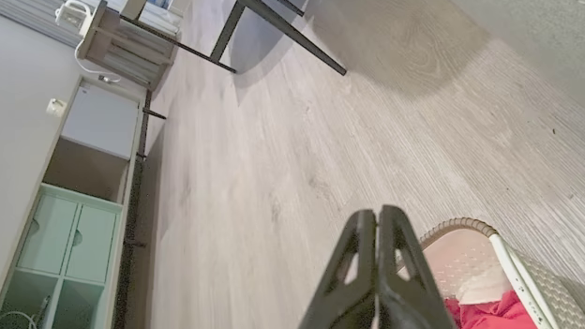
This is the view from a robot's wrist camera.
| the cabinet at (56, 259) z distance from camera | 1.80 metres |
| point (472, 309) z distance from camera | 0.49 metres |
| point (223, 233) z distance from camera | 1.44 metres |
| point (142, 84) z distance from camera | 3.32 metres |
